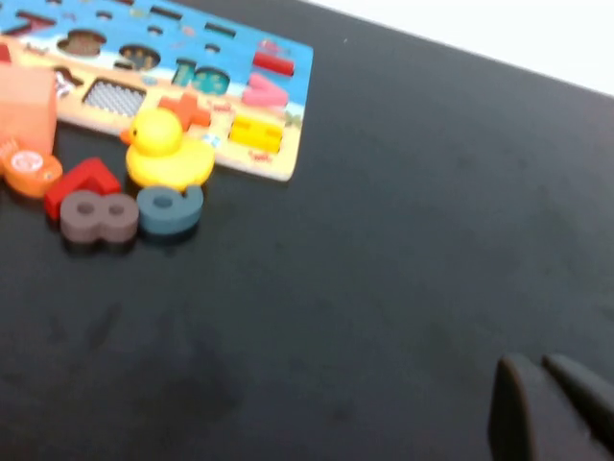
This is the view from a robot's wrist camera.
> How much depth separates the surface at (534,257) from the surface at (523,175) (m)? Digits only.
0.046
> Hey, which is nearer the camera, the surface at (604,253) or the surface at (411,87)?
surface at (604,253)
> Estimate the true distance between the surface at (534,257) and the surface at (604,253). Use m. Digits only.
0.045
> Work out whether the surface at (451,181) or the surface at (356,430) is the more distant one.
surface at (451,181)
